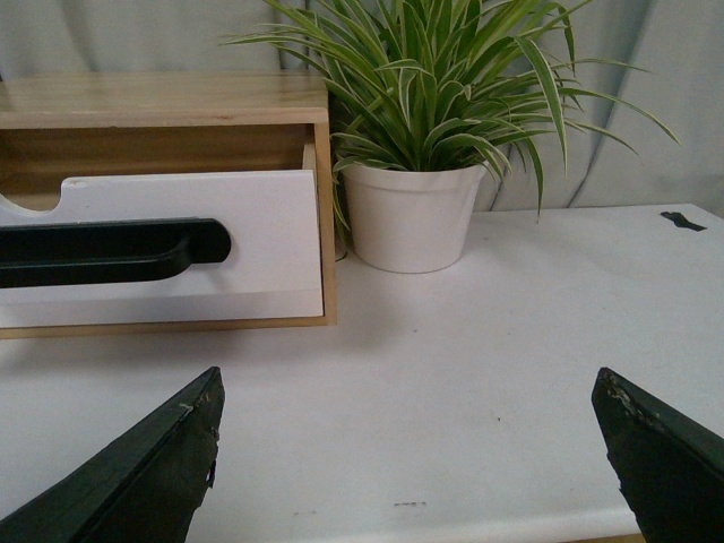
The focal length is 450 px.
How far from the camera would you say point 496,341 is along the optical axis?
1.408 ft

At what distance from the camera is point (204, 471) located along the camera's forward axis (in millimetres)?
90

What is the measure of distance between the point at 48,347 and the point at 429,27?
47.1 cm

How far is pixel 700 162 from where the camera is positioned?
684 millimetres

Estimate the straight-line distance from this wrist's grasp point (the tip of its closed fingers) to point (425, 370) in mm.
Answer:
305

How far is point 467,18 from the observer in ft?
1.414

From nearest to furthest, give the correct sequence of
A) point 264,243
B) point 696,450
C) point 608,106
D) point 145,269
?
point 696,450 < point 145,269 < point 264,243 < point 608,106

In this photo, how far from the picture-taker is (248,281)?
0.935 feet

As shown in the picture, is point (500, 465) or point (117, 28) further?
point (117, 28)

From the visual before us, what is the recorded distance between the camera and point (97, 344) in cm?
42.8

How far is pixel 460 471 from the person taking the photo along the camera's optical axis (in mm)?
307

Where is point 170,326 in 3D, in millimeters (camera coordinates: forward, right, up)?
(440, -188, -48)

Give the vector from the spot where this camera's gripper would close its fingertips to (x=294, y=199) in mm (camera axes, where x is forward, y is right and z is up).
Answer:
(158, -47, 67)

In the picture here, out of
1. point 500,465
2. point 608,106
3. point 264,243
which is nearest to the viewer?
point 264,243

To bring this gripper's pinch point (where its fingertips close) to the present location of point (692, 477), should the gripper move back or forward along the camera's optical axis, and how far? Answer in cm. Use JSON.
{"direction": "back", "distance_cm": 2.7}

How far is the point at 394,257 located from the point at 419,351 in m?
0.144

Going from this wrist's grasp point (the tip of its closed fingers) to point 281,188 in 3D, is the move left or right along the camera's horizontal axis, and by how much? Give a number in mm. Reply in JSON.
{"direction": "left", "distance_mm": 54}

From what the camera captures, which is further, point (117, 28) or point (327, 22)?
point (117, 28)

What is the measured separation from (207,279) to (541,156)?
543 mm

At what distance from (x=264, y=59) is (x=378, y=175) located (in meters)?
0.223

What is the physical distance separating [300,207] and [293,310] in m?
0.192

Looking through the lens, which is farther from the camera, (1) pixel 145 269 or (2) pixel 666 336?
(2) pixel 666 336

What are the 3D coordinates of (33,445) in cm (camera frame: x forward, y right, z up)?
(33.1, -24.4, -12.5)

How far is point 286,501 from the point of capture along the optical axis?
28.9cm

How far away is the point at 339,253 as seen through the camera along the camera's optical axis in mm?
575

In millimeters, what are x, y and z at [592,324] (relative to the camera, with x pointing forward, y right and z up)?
(451, 231, -47)

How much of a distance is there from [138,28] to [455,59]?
0.369 meters
